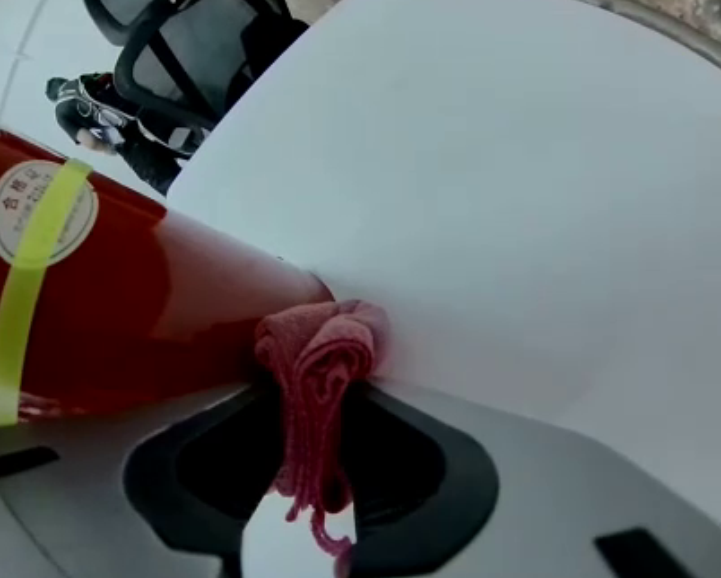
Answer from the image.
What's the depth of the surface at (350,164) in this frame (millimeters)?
198
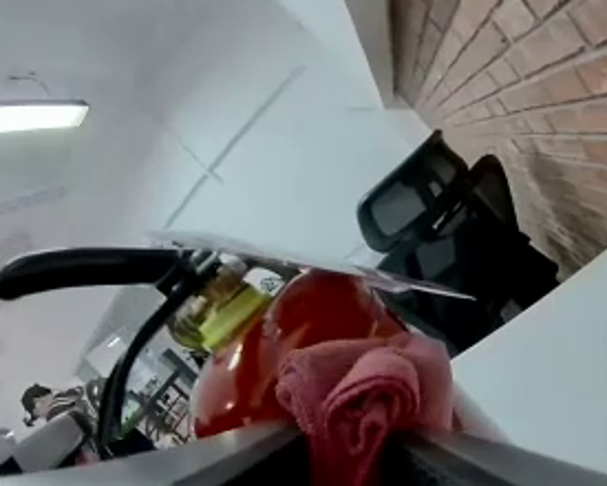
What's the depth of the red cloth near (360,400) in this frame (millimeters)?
94
